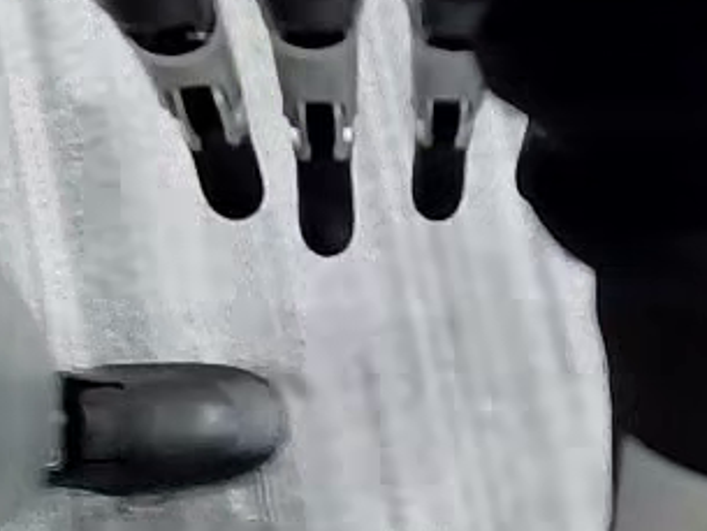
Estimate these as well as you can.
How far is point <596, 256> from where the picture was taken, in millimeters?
56 mm
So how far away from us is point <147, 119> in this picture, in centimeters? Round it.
42 cm
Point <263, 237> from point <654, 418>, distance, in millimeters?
370 mm
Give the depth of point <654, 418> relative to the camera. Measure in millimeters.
58 mm
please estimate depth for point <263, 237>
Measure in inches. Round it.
16 in
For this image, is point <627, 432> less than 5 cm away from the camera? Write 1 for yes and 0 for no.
0
